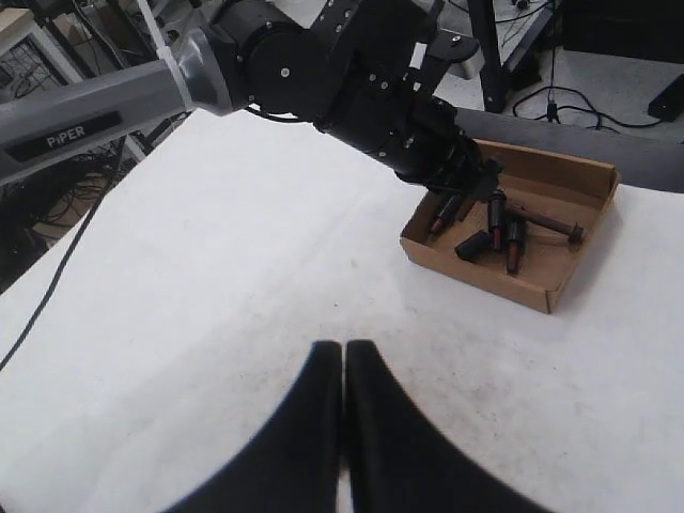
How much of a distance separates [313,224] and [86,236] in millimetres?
372

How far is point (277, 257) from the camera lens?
0.628 meters

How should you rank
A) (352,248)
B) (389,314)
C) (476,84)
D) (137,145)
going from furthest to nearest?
(137,145), (476,84), (352,248), (389,314)

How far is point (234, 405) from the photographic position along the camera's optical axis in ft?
1.713

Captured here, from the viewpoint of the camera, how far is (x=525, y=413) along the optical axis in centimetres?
43.0

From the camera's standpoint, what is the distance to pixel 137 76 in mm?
343

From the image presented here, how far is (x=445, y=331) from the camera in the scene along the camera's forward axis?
497mm

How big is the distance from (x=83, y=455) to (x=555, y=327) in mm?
482

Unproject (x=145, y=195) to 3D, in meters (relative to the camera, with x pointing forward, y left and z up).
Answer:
(0.799, 0.297, 0.058)

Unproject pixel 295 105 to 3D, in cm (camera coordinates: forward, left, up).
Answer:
(36.4, 3.2, 8.9)

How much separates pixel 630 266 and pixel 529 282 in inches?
3.96

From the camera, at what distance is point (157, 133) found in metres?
2.275

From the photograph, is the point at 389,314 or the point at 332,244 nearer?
the point at 389,314

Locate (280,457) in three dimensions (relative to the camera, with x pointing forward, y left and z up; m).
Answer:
(0.072, 0.008, -0.031)

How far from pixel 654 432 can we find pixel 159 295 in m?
0.532

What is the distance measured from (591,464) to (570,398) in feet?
0.167

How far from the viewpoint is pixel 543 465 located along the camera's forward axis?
1.320 feet

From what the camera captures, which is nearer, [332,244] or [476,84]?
[332,244]

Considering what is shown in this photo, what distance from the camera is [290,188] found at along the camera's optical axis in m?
0.698

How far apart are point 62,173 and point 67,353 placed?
1580mm

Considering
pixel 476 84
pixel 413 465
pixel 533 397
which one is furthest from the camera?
pixel 476 84

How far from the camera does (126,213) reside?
0.786m

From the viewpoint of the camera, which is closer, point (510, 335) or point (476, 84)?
point (510, 335)
